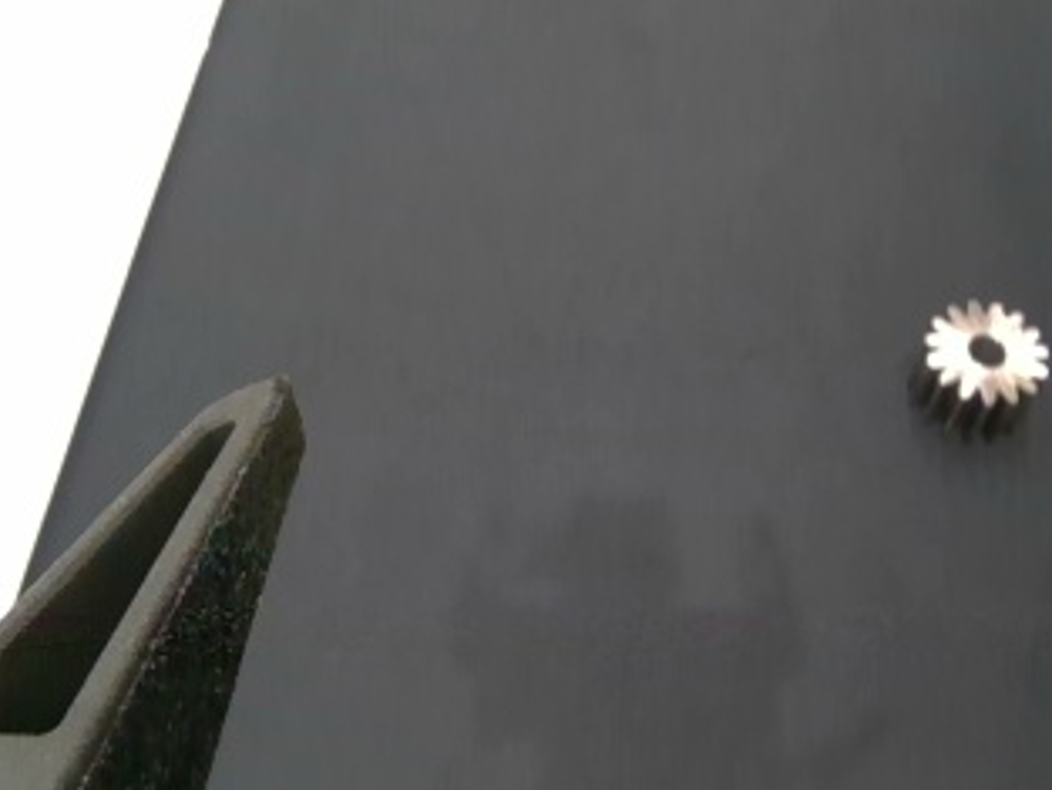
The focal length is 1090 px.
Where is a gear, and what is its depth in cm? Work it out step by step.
Pixel: (986, 368)
Edge pixels: (938, 415), (1020, 312)
Apparent size = sqrt((1020 - 938)**2 + (415 - 312)**2) = 132 px
Real size ~ 5.4 cm
Depth = focal length * real size / apparent size = 1090 * 5.4 / 132 = 44.6 cm
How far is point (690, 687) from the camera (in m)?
0.406
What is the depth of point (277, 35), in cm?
57.5
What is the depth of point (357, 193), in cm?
52.2
